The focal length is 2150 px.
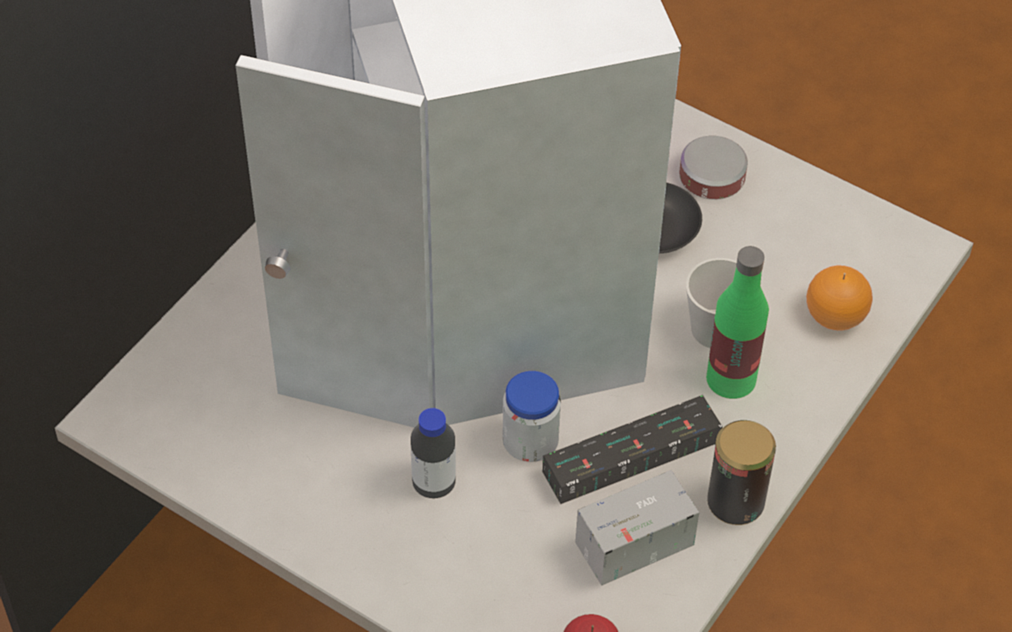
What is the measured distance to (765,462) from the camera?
2337 mm

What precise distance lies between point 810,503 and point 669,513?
101.0 centimetres

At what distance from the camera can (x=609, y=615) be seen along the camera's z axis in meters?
2.356

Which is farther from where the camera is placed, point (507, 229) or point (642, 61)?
point (507, 229)

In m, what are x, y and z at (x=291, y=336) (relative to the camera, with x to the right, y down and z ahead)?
(-0.242, 0.023, 2.426)

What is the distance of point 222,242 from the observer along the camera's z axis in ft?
10.058

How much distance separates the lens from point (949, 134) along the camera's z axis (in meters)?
3.787

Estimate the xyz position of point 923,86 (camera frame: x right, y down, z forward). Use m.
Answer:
(0.749, -0.412, 3.858)

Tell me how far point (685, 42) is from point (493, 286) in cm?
169.9

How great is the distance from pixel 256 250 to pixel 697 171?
1.841ft

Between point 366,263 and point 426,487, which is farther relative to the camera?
point 426,487

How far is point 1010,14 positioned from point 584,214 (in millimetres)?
1957

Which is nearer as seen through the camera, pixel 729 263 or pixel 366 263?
pixel 366 263

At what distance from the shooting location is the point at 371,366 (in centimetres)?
242.7

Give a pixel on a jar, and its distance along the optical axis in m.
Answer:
(531,415), 2.401 m

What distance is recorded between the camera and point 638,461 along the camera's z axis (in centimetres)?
244.5

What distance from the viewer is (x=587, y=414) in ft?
8.263

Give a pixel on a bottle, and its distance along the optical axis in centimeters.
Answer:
[739, 329], 242.7 centimeters

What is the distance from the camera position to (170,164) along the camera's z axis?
2839 millimetres
